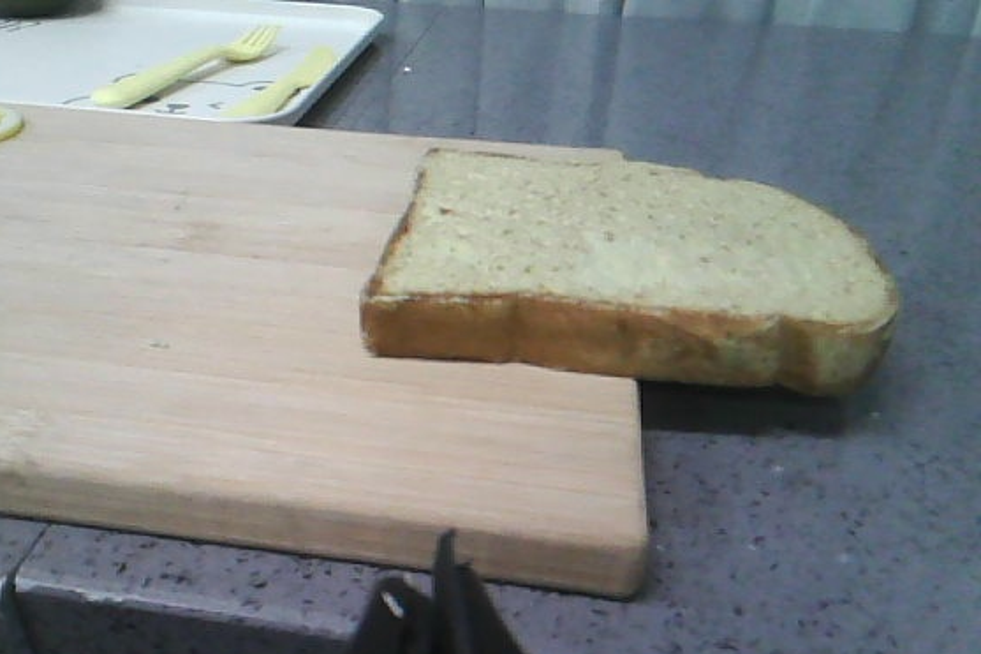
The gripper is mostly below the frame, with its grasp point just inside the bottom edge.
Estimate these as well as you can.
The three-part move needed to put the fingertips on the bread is 53 millimeters right, 22 millimeters up and 142 millimeters forward.
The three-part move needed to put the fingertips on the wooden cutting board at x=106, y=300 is 92 millimeters left, 10 millimeters up and 147 millimeters forward.
